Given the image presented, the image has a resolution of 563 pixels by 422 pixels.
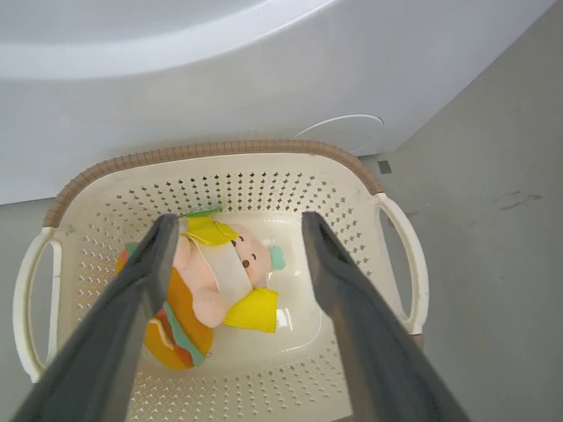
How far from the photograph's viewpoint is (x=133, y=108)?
22.9cm

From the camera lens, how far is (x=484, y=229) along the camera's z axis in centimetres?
46.0

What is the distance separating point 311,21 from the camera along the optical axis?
0.190m

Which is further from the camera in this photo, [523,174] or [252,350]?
[523,174]

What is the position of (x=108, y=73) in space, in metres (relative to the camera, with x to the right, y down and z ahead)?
(-0.117, -0.093, 0.192)

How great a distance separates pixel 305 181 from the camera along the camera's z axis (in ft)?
1.104

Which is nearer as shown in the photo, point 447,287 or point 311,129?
point 311,129

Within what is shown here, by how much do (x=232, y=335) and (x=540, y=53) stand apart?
717 mm

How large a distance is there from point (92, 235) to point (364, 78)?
0.291 m

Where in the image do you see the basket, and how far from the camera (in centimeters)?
[225,148], 28.1 centimeters

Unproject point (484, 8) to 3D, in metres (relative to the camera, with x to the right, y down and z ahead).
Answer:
(0.136, -0.136, 0.210)

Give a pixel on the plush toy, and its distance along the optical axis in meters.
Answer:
[219, 281], 0.315 meters

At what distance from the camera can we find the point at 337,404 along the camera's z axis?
0.821ft

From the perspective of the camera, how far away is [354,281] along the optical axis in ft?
0.257

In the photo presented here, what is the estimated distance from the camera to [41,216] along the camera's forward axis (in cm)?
37.5

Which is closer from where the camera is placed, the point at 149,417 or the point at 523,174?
the point at 149,417

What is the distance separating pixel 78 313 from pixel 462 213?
492mm

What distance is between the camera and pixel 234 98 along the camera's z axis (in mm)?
246

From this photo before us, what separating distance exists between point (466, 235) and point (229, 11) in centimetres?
42.5
